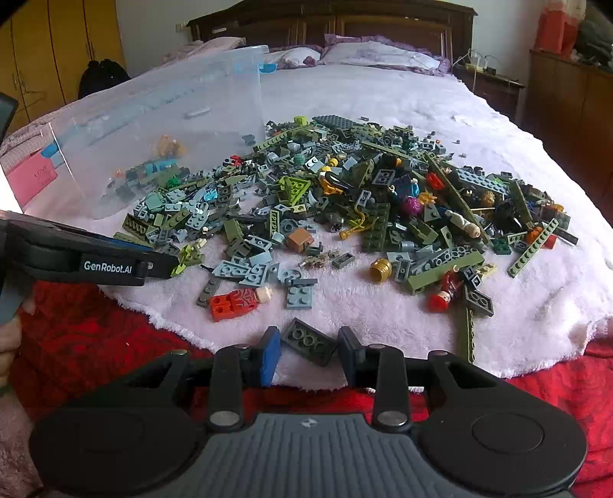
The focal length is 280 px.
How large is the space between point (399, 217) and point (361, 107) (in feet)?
1.441

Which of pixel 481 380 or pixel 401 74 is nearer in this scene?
pixel 481 380

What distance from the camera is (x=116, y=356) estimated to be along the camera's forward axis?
0.496ft

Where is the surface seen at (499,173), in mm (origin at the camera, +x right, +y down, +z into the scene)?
(248, -123, 297)

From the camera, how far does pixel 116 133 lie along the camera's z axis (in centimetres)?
22.8

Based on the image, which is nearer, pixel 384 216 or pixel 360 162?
pixel 384 216

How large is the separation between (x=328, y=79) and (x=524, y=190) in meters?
0.883

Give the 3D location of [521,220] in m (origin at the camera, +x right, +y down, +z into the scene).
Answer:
(0.192, -0.043, 0.204)

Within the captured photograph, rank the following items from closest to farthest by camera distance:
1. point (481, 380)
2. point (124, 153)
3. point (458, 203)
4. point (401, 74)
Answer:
point (481, 380) → point (458, 203) → point (124, 153) → point (401, 74)

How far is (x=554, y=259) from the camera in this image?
0.184 meters

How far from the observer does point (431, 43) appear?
4.175 feet

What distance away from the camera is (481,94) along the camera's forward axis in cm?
122.5

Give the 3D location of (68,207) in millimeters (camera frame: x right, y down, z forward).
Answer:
(-378, -93, 321)

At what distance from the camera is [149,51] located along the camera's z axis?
1.761 metres

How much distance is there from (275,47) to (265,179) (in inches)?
74.79

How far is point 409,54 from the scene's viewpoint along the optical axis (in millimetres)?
1252

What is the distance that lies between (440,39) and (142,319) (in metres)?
2.073

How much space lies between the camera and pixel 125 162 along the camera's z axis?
10.10 inches

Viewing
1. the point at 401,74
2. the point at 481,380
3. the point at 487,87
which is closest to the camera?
the point at 481,380

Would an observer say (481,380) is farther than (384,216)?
No

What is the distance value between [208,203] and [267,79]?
1.022 metres

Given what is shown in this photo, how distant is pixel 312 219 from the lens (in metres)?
0.240

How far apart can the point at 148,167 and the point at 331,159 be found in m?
0.211
